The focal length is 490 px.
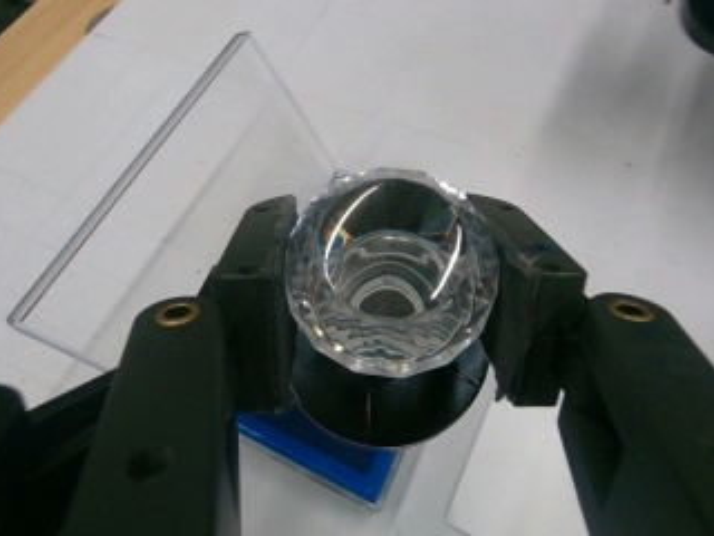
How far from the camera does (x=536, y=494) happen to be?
0.638ft

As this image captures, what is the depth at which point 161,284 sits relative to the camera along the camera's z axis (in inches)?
9.87

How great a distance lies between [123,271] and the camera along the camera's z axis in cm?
25.7

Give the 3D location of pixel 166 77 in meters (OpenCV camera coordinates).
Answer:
(-0.126, -0.126, 0.319)

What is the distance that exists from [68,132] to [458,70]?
0.248 meters

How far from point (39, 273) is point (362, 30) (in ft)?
0.811

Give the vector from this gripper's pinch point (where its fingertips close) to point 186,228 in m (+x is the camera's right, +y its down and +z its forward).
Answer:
(-0.098, -0.017, 0.157)

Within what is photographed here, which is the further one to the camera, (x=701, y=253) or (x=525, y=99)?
(x=525, y=99)

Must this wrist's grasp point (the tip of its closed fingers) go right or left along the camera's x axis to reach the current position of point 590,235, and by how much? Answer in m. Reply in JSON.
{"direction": "right", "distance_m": 0.113}

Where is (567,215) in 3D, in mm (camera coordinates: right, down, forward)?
(108, -27, 248)

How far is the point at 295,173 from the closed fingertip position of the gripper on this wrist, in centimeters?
17.9

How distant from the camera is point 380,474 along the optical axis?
0.189m

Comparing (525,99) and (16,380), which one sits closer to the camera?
(16,380)

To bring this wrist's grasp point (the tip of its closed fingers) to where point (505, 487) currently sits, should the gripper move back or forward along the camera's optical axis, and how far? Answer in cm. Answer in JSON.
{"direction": "forward", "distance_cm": 8.9}

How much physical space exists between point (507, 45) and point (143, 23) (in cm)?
25.4

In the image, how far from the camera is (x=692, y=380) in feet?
0.200

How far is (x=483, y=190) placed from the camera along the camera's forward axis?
259 millimetres

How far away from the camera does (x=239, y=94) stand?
19.8cm

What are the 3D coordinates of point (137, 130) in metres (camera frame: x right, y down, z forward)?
(-0.137, -0.085, 0.300)

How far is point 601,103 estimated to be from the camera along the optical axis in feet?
0.912

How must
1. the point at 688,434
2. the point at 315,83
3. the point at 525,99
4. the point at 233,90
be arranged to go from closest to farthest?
the point at 688,434, the point at 233,90, the point at 525,99, the point at 315,83

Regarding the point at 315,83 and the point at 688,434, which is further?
the point at 315,83

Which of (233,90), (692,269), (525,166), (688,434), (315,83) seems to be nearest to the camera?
(688,434)

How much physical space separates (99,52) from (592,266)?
34.5 cm

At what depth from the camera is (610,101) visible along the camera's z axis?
27.8cm

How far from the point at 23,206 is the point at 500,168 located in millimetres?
275

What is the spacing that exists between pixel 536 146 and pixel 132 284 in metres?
0.231
